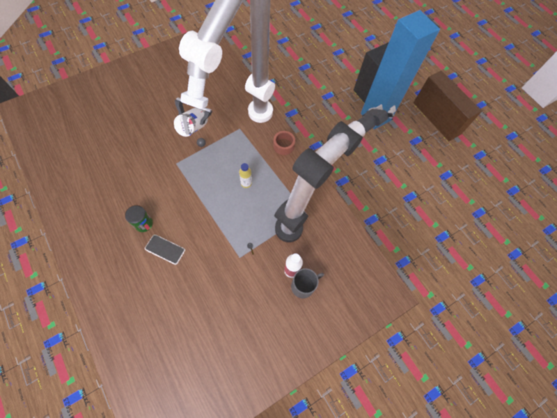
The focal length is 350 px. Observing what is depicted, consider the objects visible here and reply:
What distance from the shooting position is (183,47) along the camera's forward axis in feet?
3.376

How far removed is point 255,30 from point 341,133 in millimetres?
460

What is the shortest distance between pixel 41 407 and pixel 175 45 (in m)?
2.077

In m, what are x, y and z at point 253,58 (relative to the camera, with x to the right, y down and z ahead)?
(-0.093, -0.569, 1.308)

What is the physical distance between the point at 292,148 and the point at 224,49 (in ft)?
2.290

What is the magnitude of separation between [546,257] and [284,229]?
6.782ft

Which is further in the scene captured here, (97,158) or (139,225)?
(97,158)

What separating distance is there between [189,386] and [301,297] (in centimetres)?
49.1

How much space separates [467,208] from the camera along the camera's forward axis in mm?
2461

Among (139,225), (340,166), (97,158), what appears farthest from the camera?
(340,166)

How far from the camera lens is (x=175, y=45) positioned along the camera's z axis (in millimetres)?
1780

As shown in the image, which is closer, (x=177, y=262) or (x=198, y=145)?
(x=177, y=262)

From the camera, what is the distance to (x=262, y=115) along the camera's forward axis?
1587 mm

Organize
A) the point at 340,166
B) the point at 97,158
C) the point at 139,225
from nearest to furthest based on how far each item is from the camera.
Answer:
the point at 139,225 → the point at 97,158 → the point at 340,166

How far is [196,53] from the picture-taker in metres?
1.018

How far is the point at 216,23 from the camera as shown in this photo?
1.004 metres

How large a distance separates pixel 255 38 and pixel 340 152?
0.512 m

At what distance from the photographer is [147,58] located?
1.740m

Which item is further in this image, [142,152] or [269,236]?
[142,152]

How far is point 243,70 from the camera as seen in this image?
68.19 inches

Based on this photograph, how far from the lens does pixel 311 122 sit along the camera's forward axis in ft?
8.857

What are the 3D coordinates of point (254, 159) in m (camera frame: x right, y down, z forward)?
(-0.106, -0.220, 1.535)

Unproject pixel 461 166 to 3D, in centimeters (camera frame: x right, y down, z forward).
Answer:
(137.4, -32.1, 259.6)
